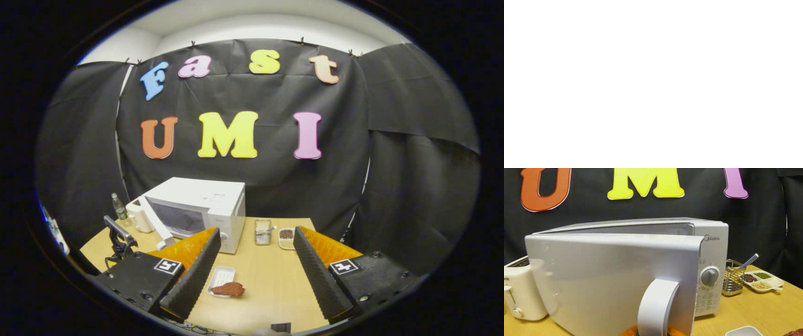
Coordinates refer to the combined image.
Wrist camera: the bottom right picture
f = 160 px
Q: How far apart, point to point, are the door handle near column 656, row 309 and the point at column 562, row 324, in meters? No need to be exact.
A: 0.27
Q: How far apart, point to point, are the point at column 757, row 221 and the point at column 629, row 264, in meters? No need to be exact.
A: 0.88
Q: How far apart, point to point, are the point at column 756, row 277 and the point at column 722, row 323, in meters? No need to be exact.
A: 0.29
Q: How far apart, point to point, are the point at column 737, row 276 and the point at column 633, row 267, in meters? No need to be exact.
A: 0.43
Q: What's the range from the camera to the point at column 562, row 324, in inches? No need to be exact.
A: 10
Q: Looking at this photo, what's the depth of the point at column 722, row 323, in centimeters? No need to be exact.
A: 31
